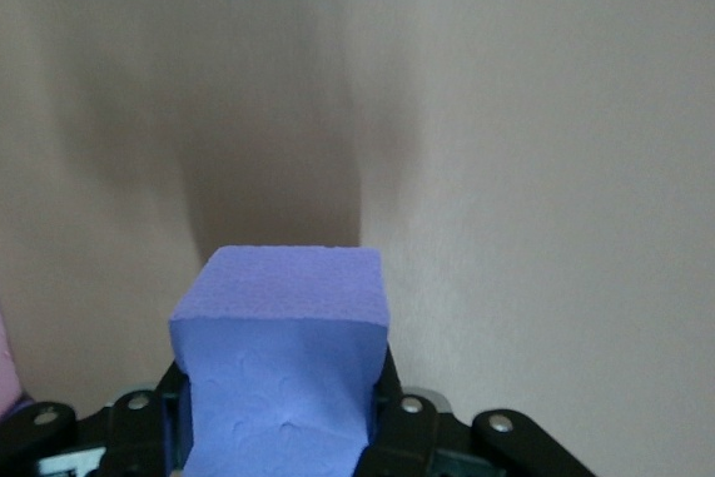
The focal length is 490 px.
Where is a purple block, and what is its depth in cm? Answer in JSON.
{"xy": [279, 327], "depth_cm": 12.1}
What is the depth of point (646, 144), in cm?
19.1
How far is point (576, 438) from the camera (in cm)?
22.7
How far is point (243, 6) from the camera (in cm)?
18.4
